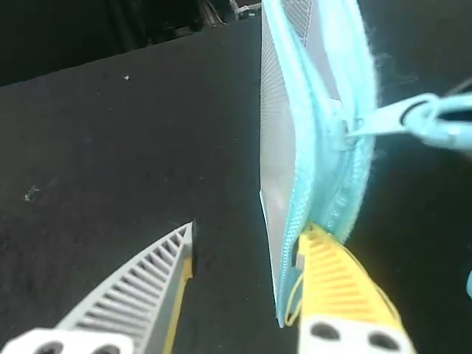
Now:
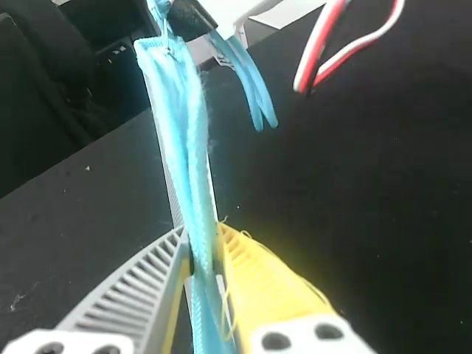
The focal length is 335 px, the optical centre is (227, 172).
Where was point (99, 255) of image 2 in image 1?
[123, 173]
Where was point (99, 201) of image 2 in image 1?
[132, 117]
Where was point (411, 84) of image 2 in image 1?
out of view
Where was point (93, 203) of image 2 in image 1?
[125, 117]
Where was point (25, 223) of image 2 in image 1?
[52, 114]
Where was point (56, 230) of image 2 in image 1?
[83, 132]
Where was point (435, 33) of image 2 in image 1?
out of view
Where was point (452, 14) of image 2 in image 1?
out of view
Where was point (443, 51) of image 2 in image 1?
out of view
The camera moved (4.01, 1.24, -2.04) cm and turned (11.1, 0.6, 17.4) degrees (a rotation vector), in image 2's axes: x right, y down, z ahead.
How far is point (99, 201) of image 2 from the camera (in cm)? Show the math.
Match in image 1: (132, 117)
Lens distortion: small
Corrected for the turn = (132, 117) rotated by (-11.1, -0.6, -17.4) degrees = (126, 213)
Disparity in x = 126 − 99 = 27 px
Pixels from centre = 126 − 227 = -101 px
Depth = (focal length × move right − pixels from centre × move ahead) / disparity = (335 × 4.01 − (-101) × (-2.04)) / 27 = (1343.35 − 206.04) / 27 = 1137.31 / 27 = 42.1 cm
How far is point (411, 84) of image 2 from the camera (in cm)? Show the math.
Match in image 1: out of view, so can't triangulate
Depth ≈ 38.4 cm
